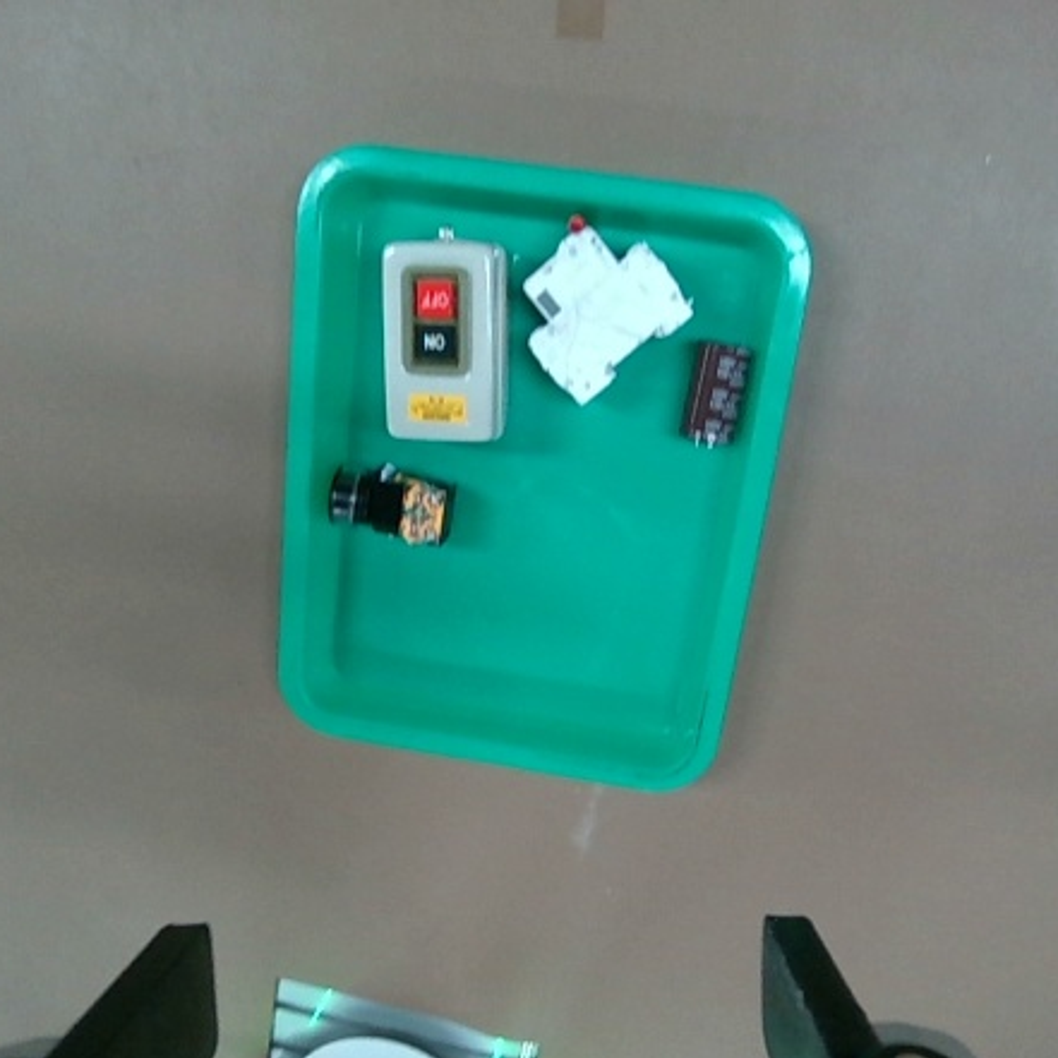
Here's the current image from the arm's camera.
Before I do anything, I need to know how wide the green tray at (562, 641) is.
26.0 centimetres
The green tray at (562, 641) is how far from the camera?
55.6 centimetres
